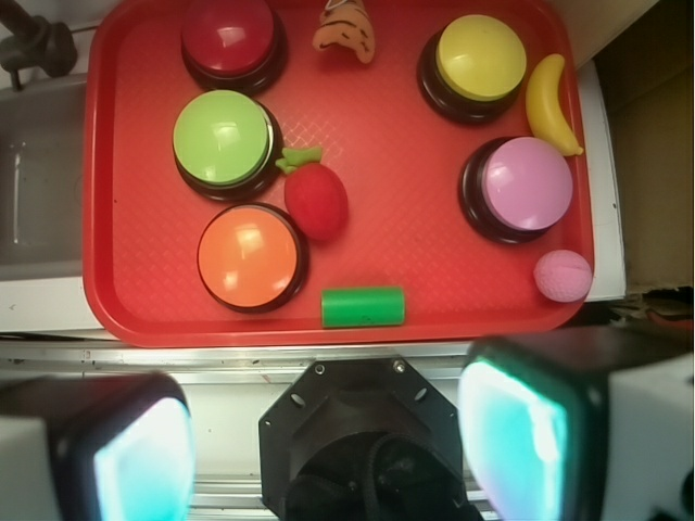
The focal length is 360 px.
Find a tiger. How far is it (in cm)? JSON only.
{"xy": [345, 30], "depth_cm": 26.2}
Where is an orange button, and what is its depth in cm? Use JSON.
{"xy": [249, 256], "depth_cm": 26.3}
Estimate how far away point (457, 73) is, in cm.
26.9
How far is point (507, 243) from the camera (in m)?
0.292
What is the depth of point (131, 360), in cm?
28.9
